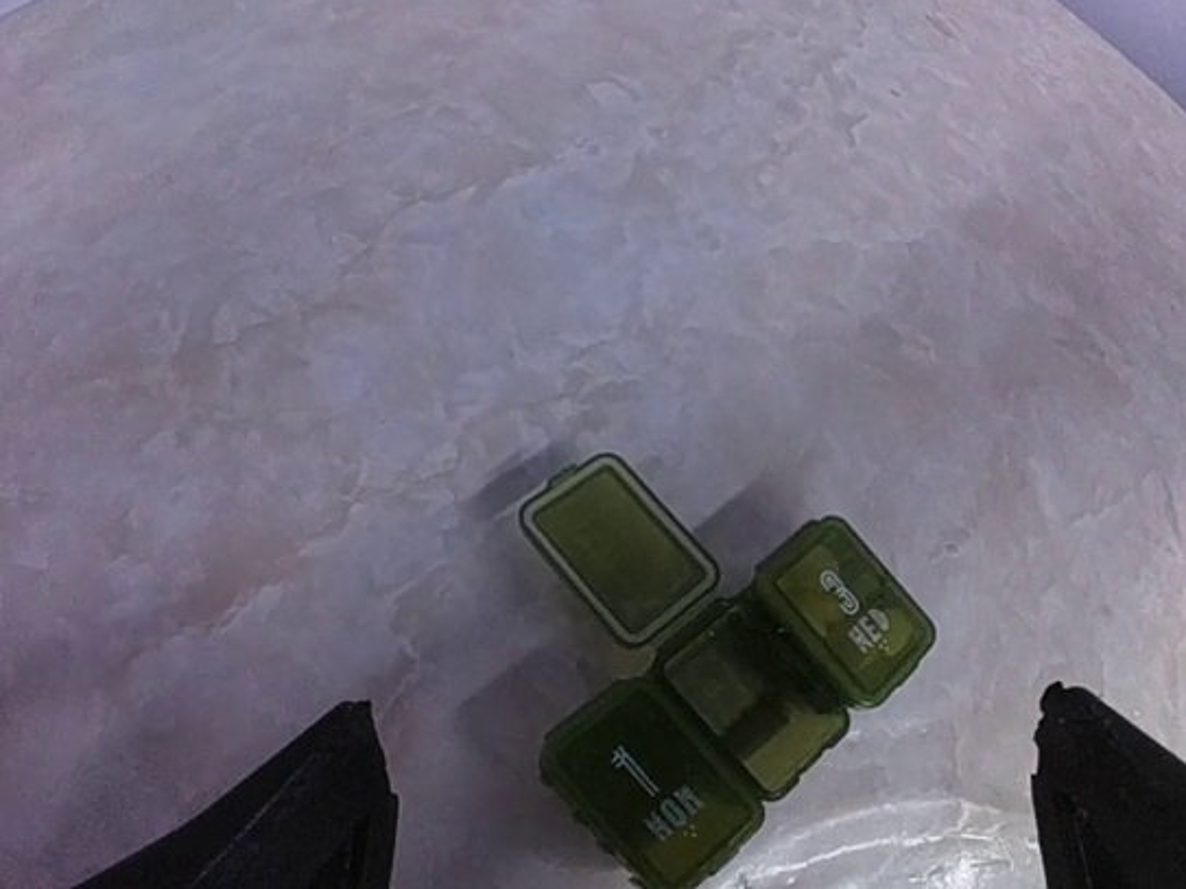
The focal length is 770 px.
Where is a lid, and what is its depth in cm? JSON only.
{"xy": [603, 529], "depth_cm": 16.6}
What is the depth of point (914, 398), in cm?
23.3
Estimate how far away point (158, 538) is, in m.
0.146
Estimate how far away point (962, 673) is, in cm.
18.8
